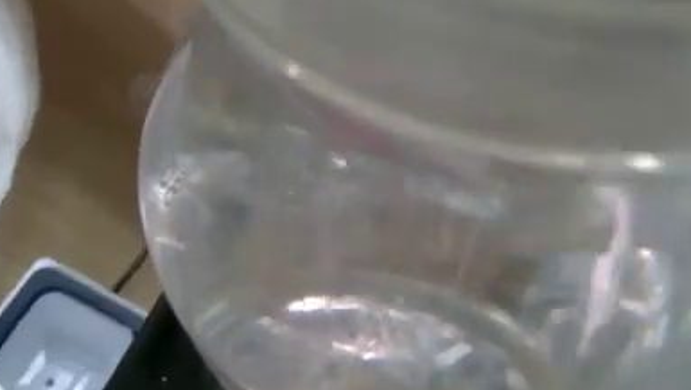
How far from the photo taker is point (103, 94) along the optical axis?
51.2cm

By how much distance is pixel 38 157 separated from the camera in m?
0.451

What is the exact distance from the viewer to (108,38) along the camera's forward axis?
0.544m

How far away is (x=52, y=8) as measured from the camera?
0.528 meters

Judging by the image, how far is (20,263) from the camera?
402mm

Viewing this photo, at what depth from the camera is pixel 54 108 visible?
0.480 meters

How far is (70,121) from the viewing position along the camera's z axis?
1.580 ft

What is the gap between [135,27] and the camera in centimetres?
57.0

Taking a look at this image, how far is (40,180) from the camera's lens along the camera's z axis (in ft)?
1.450
